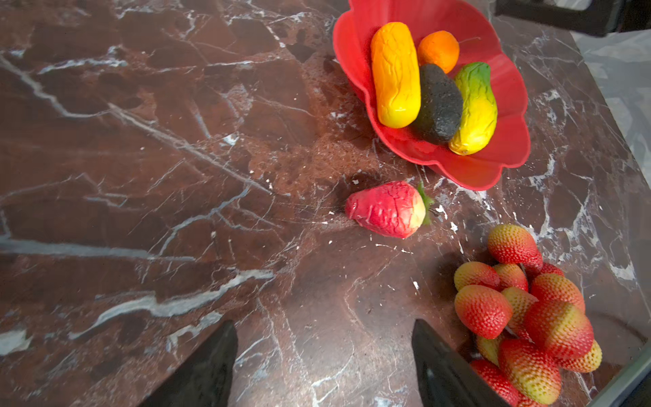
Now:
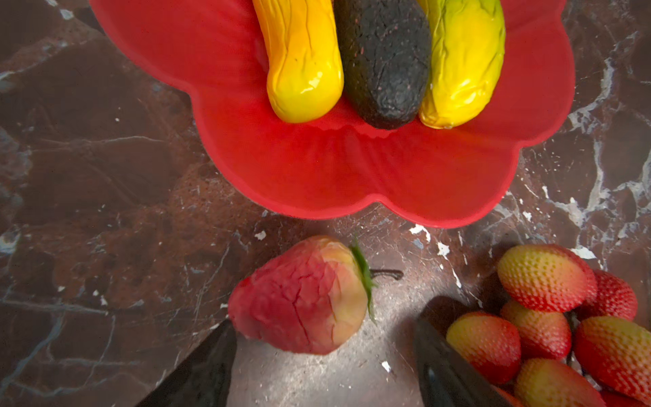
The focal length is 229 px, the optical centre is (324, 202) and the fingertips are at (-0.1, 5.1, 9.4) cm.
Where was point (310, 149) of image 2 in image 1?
[393, 142]
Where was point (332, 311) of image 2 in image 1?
[412, 206]
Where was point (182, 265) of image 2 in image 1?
[313, 182]
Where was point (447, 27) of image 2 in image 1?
[470, 103]
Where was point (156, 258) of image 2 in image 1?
[301, 174]
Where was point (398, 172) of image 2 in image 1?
[444, 159]
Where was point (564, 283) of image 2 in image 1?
[525, 242]
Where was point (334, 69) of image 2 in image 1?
[417, 104]
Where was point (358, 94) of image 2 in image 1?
[424, 121]
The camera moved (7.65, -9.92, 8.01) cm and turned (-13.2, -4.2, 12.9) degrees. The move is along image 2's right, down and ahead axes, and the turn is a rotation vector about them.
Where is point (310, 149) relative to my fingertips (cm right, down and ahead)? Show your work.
Match in image 1: (393, 142)
Lens distortion: small
Corrected for the turn = (393, 142) rotated by (13.2, 4.2, -12.9) degrees = (396, 60)
Disparity in y = 60 - 149 = -89 px
Pixels from centre = 60 - 202 = -142 px
Depth = (focal length * move down - pixels from centre * move ahead) / disparity = (229 * (-9.92) - (-142) * 8.01) / (-89) = (-2271.68 - (-1137.42)) / (-89) = -1134.26 / (-89) = 12.7 cm
Right of the camera: about -0.8 cm
Down from the camera: about -2.7 cm
Offset = (right, down, depth) - fingertips = (-0.8, -2.7, 12.7) - (-0.1, 5.1, 9.4) = (-0.7, -7.8, 3.3) cm
Between the fingers? no
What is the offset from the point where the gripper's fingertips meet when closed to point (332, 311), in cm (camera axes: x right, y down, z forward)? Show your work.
Match in image 1: (412, 206)
Lens distortion: small
Corrected for the turn = (412, 206) rotated by (13.2, 4.2, -12.9) degrees = (428, 129)
Disparity in y = 129 - 311 = -182 px
Pixels from centre = 129 - 202 = -73 px
Depth = (focal length * move down - pixels from centre * move ahead) / disparity = (229 * (-9.92) - (-73) * 8.01) / (-182) = (-2271.68 - (-584.73)) / (-182) = -1686.95 / (-182) = 9.3 cm
Right of the camera: about 0.3 cm
Down from the camera: about 4.1 cm
Offset = (right, down, depth) - fingertips = (0.3, 4.1, 9.3) - (-0.1, 5.1, 9.4) = (0.4, -1.0, -0.1) cm
Between the fingers? yes
